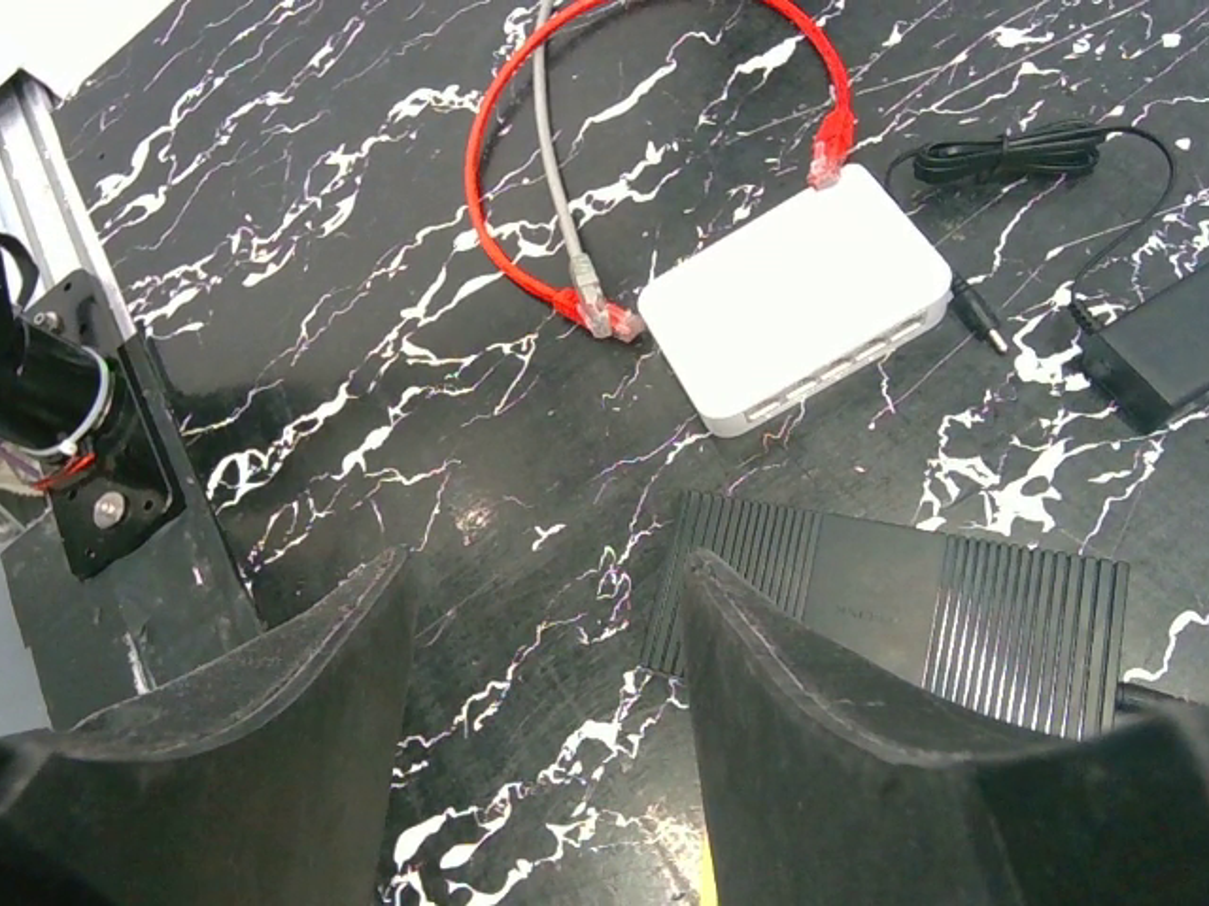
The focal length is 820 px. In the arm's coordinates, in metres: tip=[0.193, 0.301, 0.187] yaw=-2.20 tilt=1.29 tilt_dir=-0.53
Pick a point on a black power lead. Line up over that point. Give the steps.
Black power lead: pixel (1053, 150)
Spot straight below the gripper: (696, 681)
Gap right in the picture ≈ 0.154 m
Gap up in the picture ≈ 0.181 m
Picture right, in the arm's axes = (cos(yaw), sin(yaw)) = (cos(-2.20), sin(-2.20)) = (-0.589, -0.808)
Picture up, in the arm's axes = (-sin(yaw), cos(yaw)) = (0.808, -0.589)
Move = gap right × picture right + gap up × picture up = 0.154 × (-0.589, -0.808) + 0.181 × (0.808, -0.589) = (0.056, -0.231) m
Goal = tip + move = (0.193, 0.301) + (0.056, -0.231) = (0.249, 0.070) m
Length of the move = √(0.056² + (-0.231)²) = 0.238 m
Lined up to begin with (within 0.02 m)? 0.238 ≥ 0.02, so no
